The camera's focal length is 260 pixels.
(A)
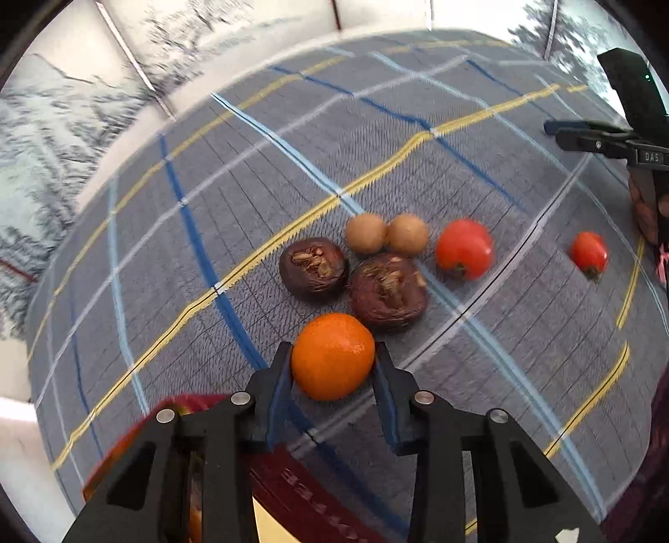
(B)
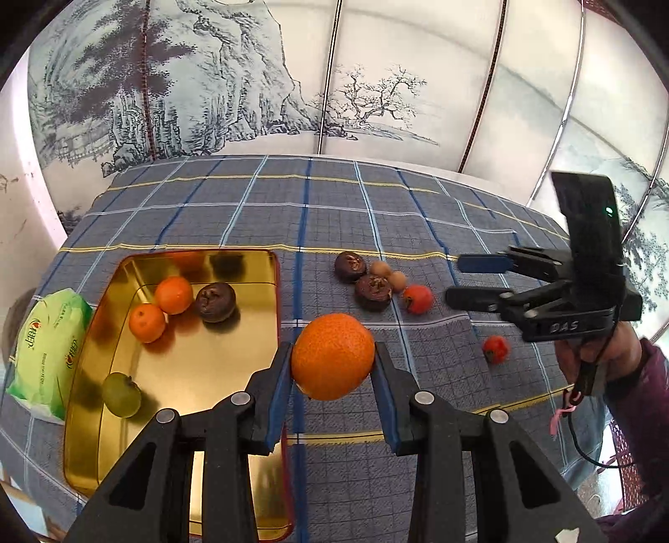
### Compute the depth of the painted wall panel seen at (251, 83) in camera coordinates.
0.491m

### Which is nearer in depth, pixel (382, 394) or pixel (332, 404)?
pixel (382, 394)

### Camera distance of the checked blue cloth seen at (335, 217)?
0.381m

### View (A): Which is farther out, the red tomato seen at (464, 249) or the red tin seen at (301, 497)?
the red tomato

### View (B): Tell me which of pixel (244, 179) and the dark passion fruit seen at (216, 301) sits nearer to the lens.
the dark passion fruit seen at (216, 301)

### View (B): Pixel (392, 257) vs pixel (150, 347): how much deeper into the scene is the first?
0.134m

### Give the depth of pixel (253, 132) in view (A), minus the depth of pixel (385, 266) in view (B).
-0.064m

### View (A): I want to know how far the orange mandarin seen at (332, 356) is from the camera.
0.097m

